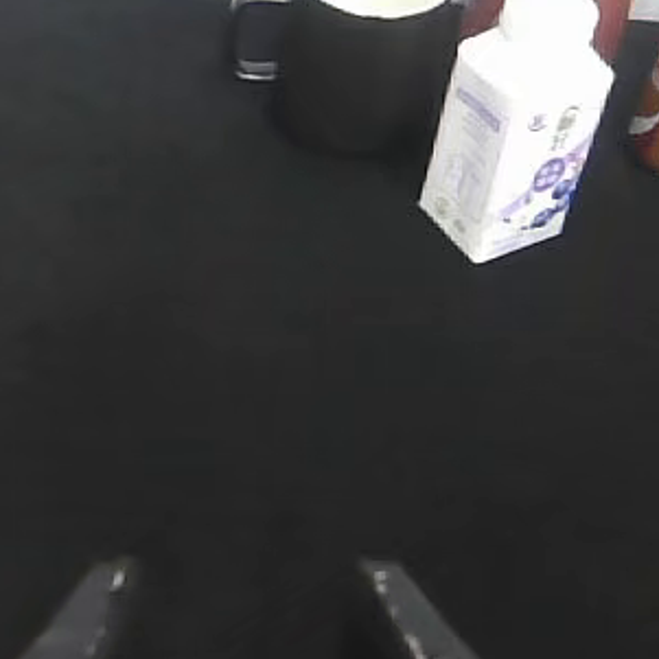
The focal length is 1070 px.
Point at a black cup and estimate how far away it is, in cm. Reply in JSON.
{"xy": [362, 62], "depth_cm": 53.4}
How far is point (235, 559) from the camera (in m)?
0.391
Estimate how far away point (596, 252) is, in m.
0.525
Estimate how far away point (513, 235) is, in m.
0.514
